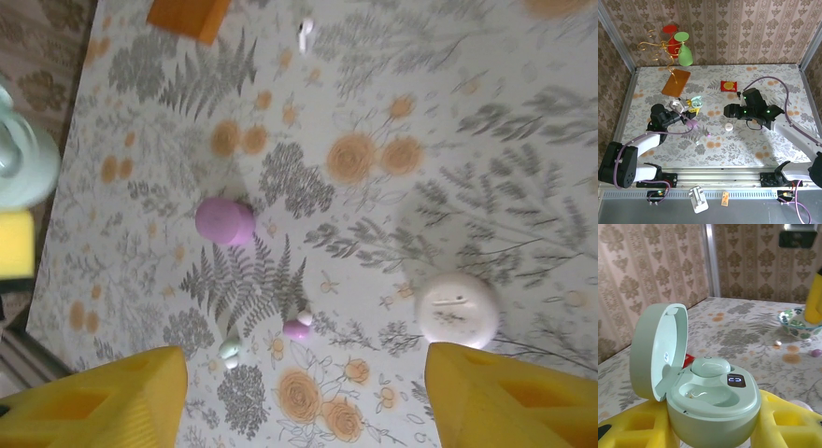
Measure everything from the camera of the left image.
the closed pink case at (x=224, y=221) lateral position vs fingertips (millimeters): left 67
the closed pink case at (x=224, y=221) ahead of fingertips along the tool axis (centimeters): 22
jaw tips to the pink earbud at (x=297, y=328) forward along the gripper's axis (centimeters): 16
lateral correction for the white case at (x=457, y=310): right
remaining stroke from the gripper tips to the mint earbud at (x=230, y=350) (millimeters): 181
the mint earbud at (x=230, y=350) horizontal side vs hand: left
